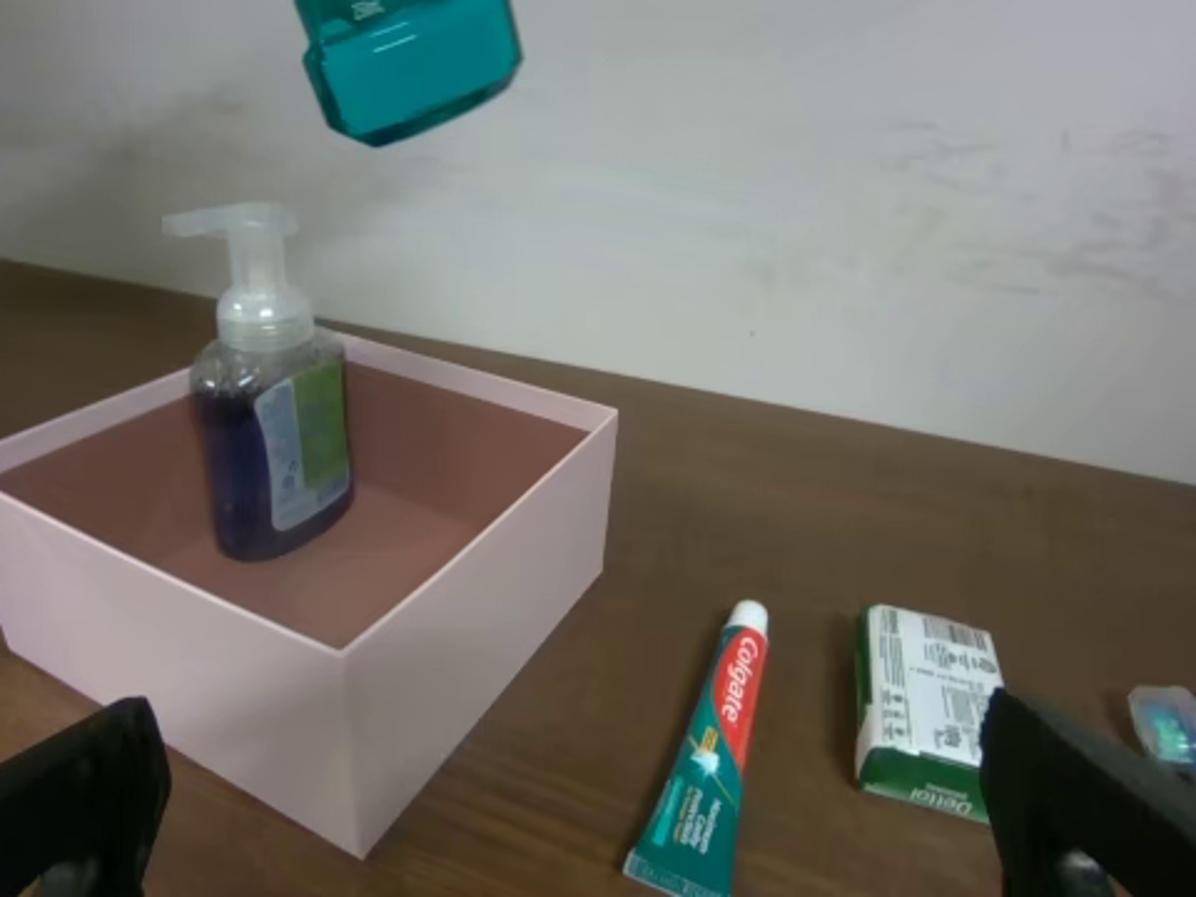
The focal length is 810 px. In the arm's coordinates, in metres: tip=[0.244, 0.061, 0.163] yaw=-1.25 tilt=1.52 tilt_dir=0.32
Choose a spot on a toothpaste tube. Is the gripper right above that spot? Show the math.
Toothpaste tube: pixel (678, 860)
Going straight down, the gripper lands: below the picture
Error right in the picture: about 0.051 m
Error up in the picture: about 0.102 m
Picture right, in the arm's axes = (cos(yaw), sin(yaw)) = (cos(-1.25), sin(-1.25)) = (0.315, -0.949)
Picture up, in the arm's axes = (-sin(yaw), cos(yaw)) = (0.949, 0.315)
Move = error right * picture right + error up * picture up = 0.051 * (0.315, -0.949) + 0.102 * (0.949, 0.315) = (0.113, -0.016) m
Target = tip + move = (0.244, 0.061) + (0.113, -0.016) = (0.357, 0.045) m
Distance to move = sqrt(0.113^2 + (-0.016)^2) = 0.114 m
Lined up (within 0.02 m)? 0.114 >= 0.02, so no
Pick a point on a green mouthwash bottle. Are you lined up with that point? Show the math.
Green mouthwash bottle: pixel (407, 58)
Going straight down, the gripper lands: below the picture
Error right in the picture: about -0.052 m
Error up in the picture: about 0.218 m
Picture right, in the arm's axes = (cos(yaw), sin(yaw)) = (cos(-1.25), sin(-1.25)) = (0.315, -0.949)
Picture up, in the arm's axes = (-sin(yaw), cos(yaw)) = (0.949, 0.315)
Move = error right * picture right + error up * picture up = -0.052 * (0.315, -0.949) + 0.218 * (0.949, 0.315) = (0.191, 0.118) m
Target = tip + move = (0.244, 0.061) + (0.191, 0.118) = (0.435, 0.179) m
Distance to move = sqrt(0.191^2 + 0.118^2) = 0.225 m
Lined up (within 0.02 m)? 0.225 >= 0.02, so no
